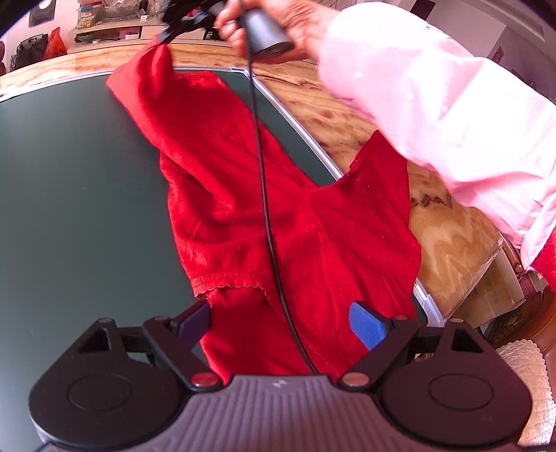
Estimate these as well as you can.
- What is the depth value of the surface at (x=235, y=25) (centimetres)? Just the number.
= 19.0
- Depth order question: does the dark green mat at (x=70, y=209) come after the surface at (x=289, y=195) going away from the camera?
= No
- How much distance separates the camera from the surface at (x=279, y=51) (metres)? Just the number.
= 0.203
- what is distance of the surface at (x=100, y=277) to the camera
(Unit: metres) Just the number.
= 0.155
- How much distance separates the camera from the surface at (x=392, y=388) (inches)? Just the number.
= 2.1
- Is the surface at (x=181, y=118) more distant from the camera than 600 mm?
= No
